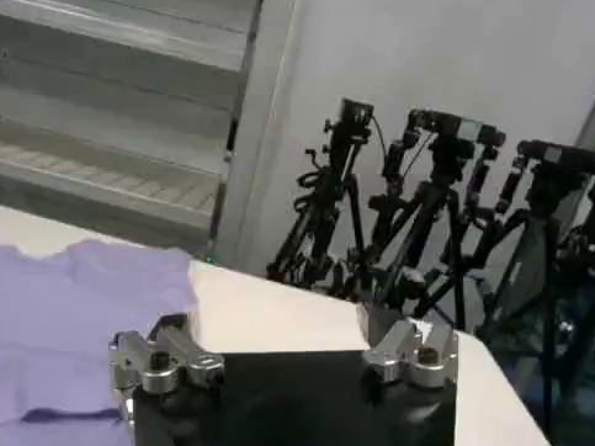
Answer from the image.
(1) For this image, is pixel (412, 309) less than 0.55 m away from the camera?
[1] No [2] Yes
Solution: 1
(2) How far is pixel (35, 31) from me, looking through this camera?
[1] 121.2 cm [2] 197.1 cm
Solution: 1
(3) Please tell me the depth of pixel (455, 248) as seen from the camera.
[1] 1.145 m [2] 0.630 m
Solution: 1
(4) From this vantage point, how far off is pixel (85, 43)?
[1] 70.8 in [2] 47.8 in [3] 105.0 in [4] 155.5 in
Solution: 2
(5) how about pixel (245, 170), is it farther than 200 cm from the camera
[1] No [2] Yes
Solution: 1
